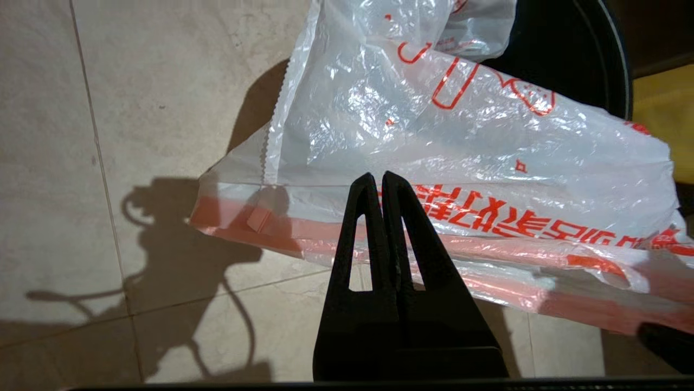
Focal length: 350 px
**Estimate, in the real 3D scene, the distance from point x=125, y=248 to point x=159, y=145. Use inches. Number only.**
5.3

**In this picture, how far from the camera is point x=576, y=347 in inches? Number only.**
26.3

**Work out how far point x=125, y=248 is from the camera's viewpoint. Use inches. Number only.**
17.2

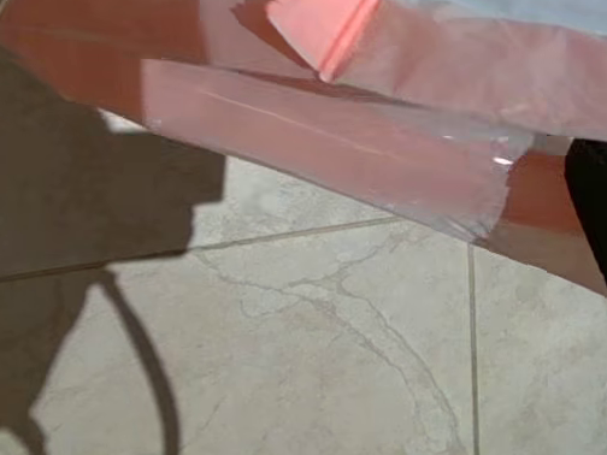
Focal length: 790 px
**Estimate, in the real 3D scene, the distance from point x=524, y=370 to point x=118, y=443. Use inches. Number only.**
7.9

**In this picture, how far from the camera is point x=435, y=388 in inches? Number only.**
15.5

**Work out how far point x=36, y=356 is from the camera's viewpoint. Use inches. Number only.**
13.3

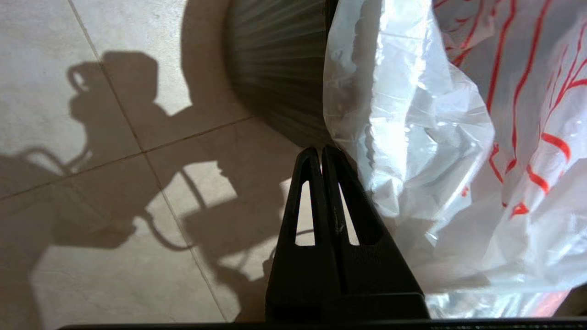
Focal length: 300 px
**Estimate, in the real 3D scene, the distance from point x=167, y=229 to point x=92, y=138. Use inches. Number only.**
5.9

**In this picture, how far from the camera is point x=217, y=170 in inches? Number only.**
16.2

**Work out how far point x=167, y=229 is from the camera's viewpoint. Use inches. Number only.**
16.2

